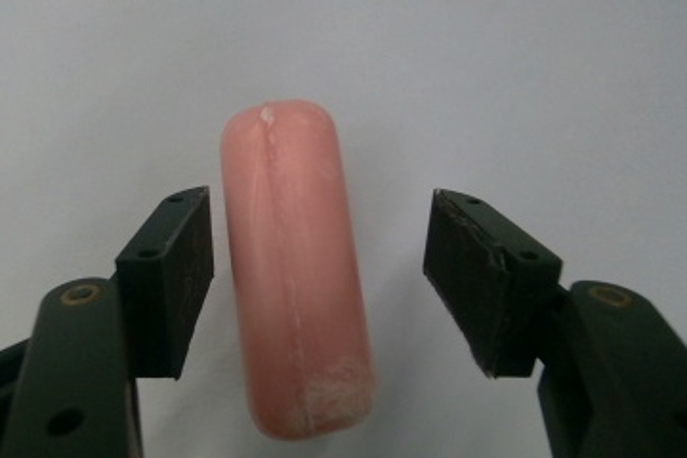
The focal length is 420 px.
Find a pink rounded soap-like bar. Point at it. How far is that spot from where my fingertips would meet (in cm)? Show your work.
Where the fingertips would meet: pixel (312, 211), depth ≈ 10.8 cm
Pink rounded soap-like bar: pixel (294, 270), depth ≈ 9.2 cm
Forward = object depth - fingertip depth = 9.2 - 10.8 = -1.6 cm
Right of the fingertips ≈ -0.5 cm
Down from the fingertips ≈ 1.4 cm
Distance = √(forward² + right² + down²) = √((-1.6)² + (-0.5)² + 1.4²) = 2.2 cm
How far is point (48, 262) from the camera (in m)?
0.144
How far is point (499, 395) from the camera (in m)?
0.141
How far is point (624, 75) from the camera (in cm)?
15.9
